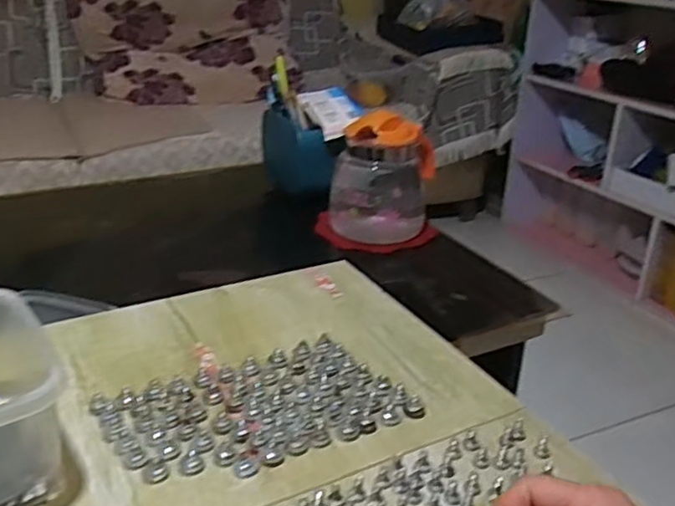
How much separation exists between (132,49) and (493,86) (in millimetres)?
1064

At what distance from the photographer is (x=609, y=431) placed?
1790mm

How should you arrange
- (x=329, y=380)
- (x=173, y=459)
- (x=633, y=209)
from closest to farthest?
(x=173, y=459) → (x=329, y=380) → (x=633, y=209)

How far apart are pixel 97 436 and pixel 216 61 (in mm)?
1629

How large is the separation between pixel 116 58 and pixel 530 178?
1275 mm

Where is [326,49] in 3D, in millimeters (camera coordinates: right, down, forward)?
(-37, -685, 2244)

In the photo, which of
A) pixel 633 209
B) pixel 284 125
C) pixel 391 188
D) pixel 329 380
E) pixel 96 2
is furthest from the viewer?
pixel 96 2

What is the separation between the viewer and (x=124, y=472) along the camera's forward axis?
1.503ft

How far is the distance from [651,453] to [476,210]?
84.5 cm

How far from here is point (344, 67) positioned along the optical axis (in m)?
2.15

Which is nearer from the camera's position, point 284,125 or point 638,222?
point 284,125

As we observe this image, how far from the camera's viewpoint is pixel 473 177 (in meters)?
2.04

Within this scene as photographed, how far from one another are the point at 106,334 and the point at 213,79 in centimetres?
144.7

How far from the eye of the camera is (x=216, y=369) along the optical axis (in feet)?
1.83

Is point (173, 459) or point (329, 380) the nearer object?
point (173, 459)

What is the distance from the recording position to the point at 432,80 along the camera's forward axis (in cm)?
184.1

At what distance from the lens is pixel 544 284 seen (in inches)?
84.35

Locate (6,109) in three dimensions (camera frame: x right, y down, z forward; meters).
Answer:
(-0.862, -0.372, 1.738)

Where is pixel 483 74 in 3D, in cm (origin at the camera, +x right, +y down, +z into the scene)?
(41.9, -51.1, 190.7)

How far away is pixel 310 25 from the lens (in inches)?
87.58

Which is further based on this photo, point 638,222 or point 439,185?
point 439,185

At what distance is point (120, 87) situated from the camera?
1.89 meters

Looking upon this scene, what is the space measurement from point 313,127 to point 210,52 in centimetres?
99.9
